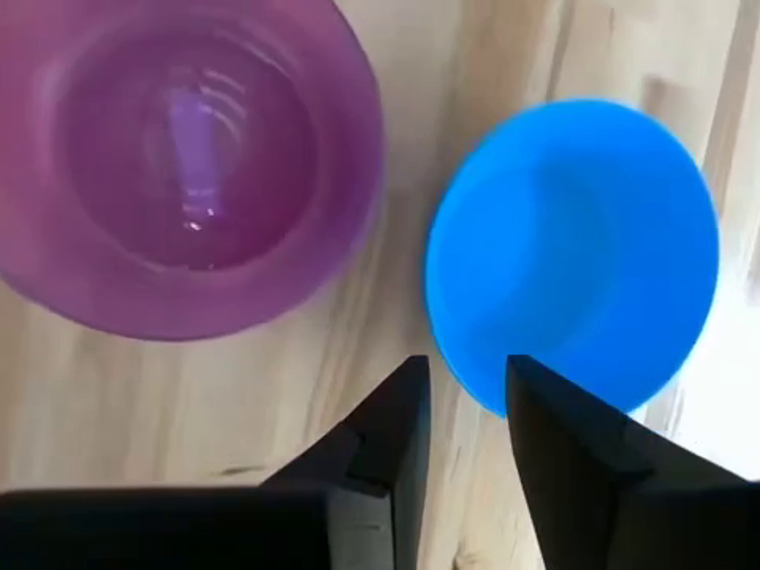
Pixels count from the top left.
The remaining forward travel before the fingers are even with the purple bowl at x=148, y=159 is 9.0 centimeters.
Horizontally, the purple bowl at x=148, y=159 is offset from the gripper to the left.
